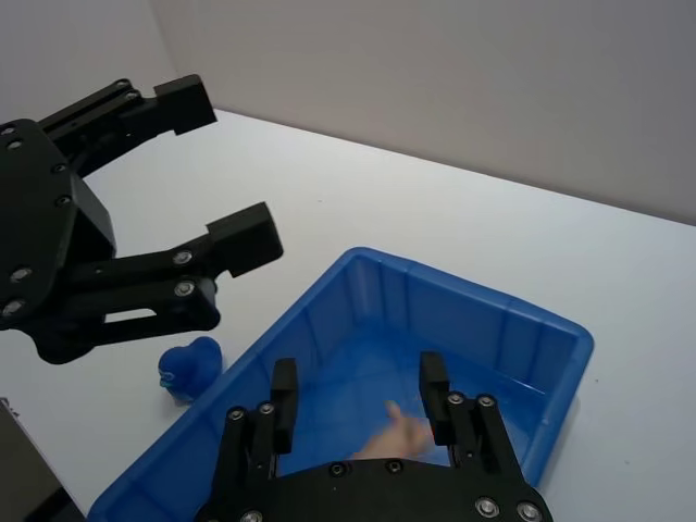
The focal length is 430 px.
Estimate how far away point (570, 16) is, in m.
0.374
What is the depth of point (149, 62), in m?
0.737
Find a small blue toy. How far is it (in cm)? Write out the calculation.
Pixel: (189, 369)
Edges: (167, 388), (214, 341)
Apparent span = √((214 - 167)² + (388 - 341)²) = 66 px
True span ≈ 4.9 cm
Distance = focal length · true span / apparent span = 430 · 4.9 / 66 = 31.9 cm
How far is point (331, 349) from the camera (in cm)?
34.2
